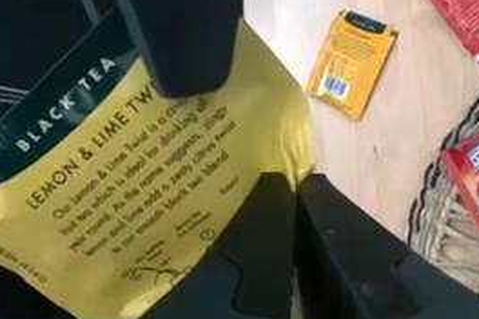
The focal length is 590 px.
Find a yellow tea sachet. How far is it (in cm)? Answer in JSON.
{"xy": [95, 193], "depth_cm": 11.2}
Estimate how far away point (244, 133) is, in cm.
11.2
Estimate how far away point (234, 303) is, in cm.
6.1
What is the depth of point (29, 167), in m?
0.11
